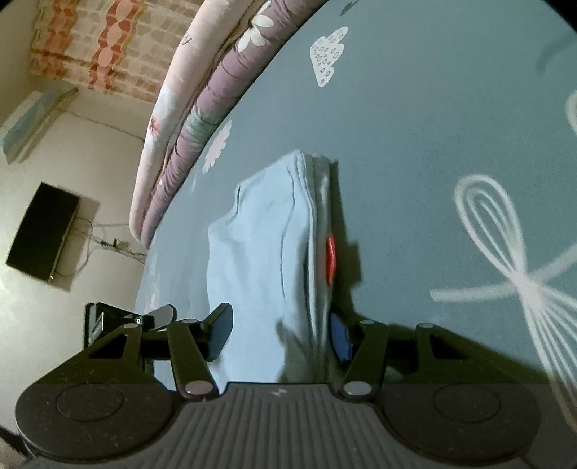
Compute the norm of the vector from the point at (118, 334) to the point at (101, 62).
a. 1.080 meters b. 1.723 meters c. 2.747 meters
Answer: c. 2.747 meters
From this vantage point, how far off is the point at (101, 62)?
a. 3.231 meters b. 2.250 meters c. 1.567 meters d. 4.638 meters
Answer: c. 1.567 meters
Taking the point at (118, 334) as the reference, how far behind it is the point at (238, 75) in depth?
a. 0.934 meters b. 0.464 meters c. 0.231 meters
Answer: b. 0.464 meters
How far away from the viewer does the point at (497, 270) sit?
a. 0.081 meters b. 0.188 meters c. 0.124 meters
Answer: a. 0.081 meters
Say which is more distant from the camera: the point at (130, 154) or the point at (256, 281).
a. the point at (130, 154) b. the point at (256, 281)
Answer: a. the point at (130, 154)
